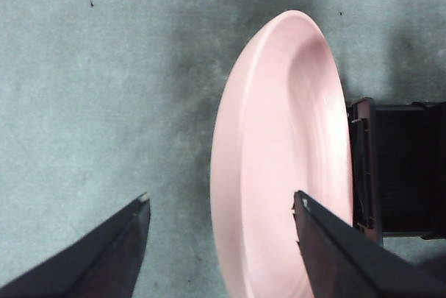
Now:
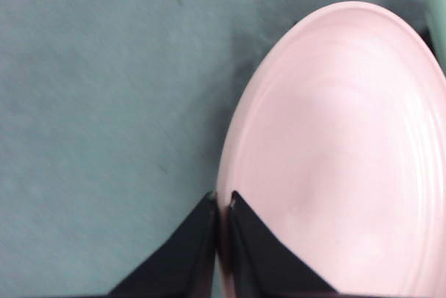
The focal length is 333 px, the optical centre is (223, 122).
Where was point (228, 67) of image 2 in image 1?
[165, 121]
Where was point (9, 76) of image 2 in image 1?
out of view
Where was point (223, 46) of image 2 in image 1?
[160, 87]
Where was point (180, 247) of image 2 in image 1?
on the gripper
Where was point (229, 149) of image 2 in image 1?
moved
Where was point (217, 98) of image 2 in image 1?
[148, 171]
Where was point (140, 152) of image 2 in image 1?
[37, 253]
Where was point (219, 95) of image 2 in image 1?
[151, 166]
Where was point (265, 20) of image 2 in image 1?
[224, 43]
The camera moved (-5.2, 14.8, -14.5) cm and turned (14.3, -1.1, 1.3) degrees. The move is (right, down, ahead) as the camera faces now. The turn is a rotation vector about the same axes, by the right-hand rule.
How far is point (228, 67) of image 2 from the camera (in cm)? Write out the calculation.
In image 1: (165, 121)
Lens distortion: small
Without the rotation = (165, 121) rotated by (-14.3, 1.1, -1.3) degrees = (171, 207)
Shift in y = 207 − 67 = 140 px
Pixels from centre = 207 − 122 = 85 px
Depth = (focal length × move down − pixels from centre × move ahead) ÷ shift = (333 × 14.8 − 85 × (-14.5)) ÷ 140 = (4928.4 − (-1232.5)) ÷ 140 = 6160.9 ÷ 140 = 44.0 cm
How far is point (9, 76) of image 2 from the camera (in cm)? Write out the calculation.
In image 1: out of view, so can't triangulate
Estimated depth ≈ 43.5 cm
